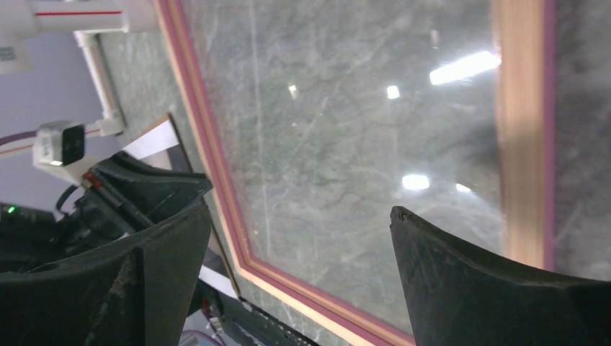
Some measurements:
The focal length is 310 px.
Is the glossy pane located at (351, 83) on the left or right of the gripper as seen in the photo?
Right.
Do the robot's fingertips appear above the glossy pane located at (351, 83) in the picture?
No.
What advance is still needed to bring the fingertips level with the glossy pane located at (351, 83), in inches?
3.6 inches.
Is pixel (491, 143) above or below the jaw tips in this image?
Above.
